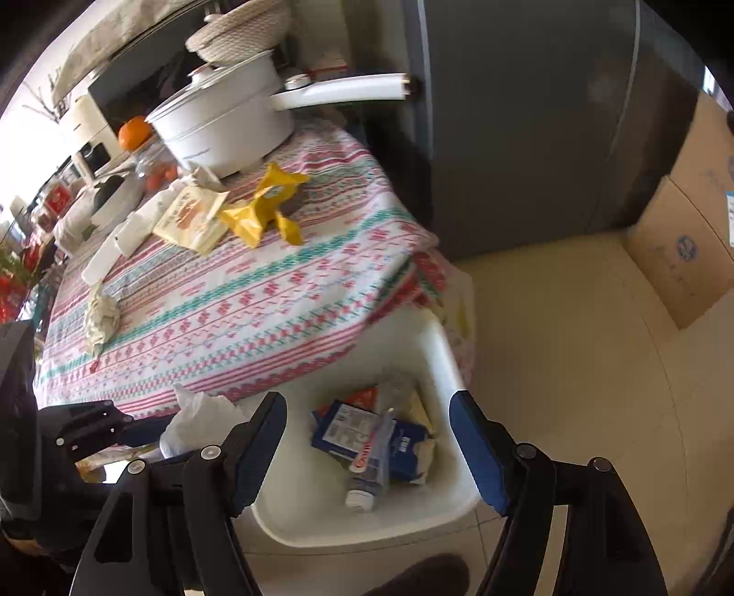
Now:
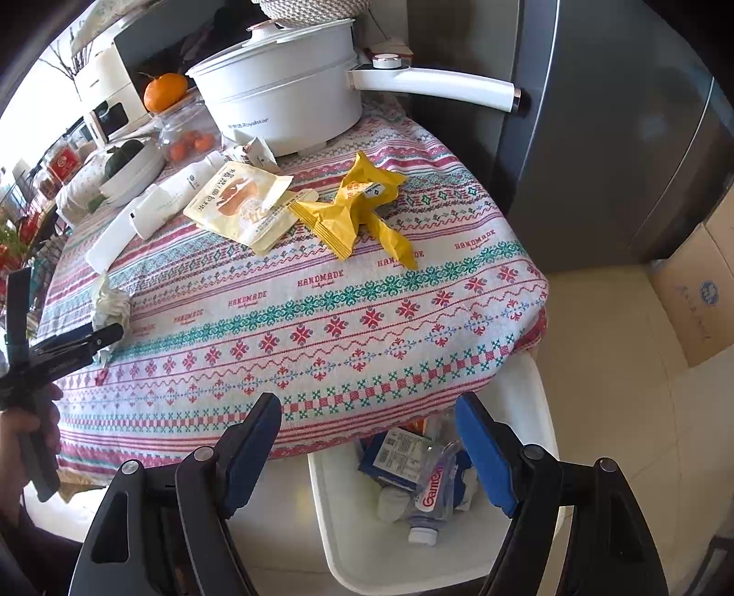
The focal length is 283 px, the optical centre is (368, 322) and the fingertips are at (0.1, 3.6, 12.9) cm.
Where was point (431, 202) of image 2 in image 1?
[332, 192]
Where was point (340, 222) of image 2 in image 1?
[251, 221]
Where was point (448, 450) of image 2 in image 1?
[385, 416]
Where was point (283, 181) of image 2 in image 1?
[221, 196]
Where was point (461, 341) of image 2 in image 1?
[332, 295]
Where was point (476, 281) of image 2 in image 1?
[352, 245]
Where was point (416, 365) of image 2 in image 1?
[295, 317]
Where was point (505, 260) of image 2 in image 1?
[380, 224]
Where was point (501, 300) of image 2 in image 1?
[369, 257]
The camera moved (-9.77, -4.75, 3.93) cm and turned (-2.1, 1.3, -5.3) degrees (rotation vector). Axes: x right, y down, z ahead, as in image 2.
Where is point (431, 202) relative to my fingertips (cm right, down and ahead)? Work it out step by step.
In image 1: (332, 192)
Lens distortion: too large to triangulate
Depth by eye ≈ 26.1 cm
Right of the camera ≈ 6.3 cm
Down from the camera ≈ -12.1 cm
From the fingertips = (right, down, depth) - fingertips = (6.3, -12.1, 26.1) - (0.1, 3.6, 12.9) = (6.2, -15.7, 13.2) cm
Would the fingertips close on that exact spot? no
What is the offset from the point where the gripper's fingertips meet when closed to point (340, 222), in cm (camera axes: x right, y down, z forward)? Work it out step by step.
In image 1: (251, 221)
Lens distortion: too large to triangulate
Depth by eye ≈ 22.2 cm
Right of the camera ≈ -2.4 cm
Down from the camera ≈ -8.2 cm
From the fingertips = (right, down, depth) - fingertips = (-2.4, -8.2, 22.2) - (0.1, 3.6, 12.9) = (-2.5, -11.8, 9.3) cm
Would the fingertips close on that exact spot? no
